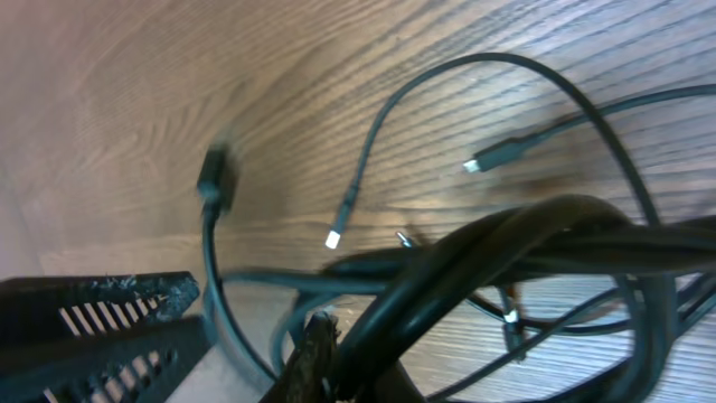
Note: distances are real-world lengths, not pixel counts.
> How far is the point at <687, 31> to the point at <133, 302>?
Approximately 27.8 cm
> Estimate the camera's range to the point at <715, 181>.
Approximately 16.3 cm
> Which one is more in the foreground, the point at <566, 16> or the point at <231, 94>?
The point at <566, 16>
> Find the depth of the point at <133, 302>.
Approximately 17.1 cm
